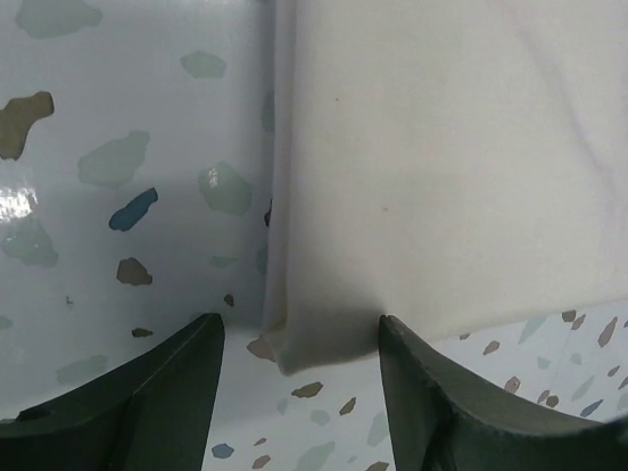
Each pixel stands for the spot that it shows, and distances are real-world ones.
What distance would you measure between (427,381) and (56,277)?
10.4cm

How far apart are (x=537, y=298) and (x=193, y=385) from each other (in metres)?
0.14

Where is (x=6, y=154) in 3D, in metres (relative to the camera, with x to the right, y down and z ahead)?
(-0.075, -0.020, 0.110)

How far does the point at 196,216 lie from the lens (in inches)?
5.26

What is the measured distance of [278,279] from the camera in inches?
5.79

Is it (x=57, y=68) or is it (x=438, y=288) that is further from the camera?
(x=438, y=288)

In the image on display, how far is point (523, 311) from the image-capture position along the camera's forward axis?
0.583 ft

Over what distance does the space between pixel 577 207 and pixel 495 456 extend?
14.8cm

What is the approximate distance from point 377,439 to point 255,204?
0.14m

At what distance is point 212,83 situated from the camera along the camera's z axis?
0.12 m

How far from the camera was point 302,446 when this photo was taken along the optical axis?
19.2cm

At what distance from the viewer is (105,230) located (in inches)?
4.94

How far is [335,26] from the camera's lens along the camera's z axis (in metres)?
0.12

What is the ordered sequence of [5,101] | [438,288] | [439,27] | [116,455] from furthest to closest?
[438,288], [439,27], [5,101], [116,455]

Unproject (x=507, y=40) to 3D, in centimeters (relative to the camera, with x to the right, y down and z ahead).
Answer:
(5.9, -6.0, 13.5)

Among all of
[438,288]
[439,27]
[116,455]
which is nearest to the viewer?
[116,455]

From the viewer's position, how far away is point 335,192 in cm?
13.2

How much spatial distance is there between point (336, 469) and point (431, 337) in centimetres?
9.1

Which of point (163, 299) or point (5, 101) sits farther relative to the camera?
point (163, 299)

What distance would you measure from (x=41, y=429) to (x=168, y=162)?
0.08 meters

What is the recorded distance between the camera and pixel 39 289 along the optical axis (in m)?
0.12

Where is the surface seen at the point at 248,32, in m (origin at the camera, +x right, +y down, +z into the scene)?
(-0.017, -0.054, 0.119)

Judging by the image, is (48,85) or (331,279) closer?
(48,85)
